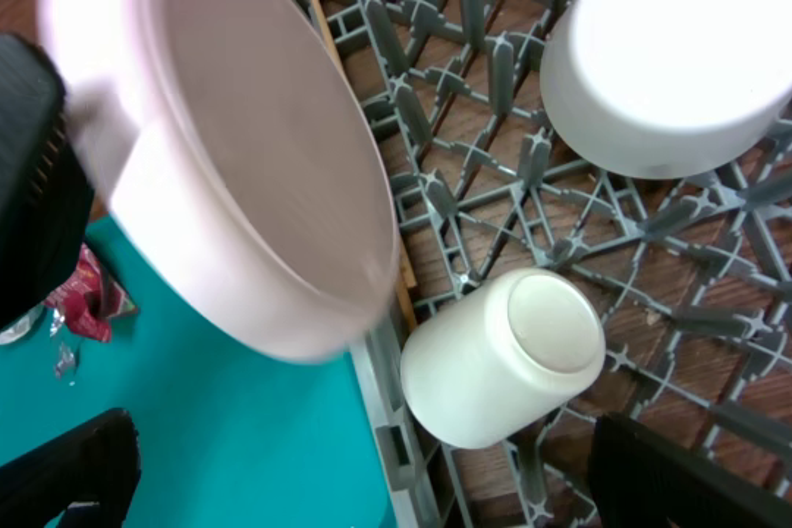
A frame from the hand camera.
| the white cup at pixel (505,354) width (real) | 2.3 inches |
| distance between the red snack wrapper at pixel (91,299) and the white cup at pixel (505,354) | 12.4 inches |
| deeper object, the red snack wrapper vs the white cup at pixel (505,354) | the red snack wrapper |
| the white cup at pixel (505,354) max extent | 3.6 inches |
